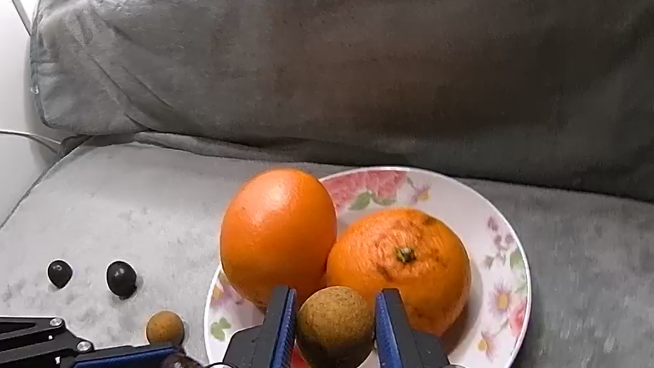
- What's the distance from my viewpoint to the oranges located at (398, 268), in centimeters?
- 17.5 cm
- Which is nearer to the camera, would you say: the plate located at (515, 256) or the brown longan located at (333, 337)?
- The brown longan
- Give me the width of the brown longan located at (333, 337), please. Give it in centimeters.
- 2.8 cm
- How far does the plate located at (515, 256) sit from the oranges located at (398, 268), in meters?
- 0.071 m
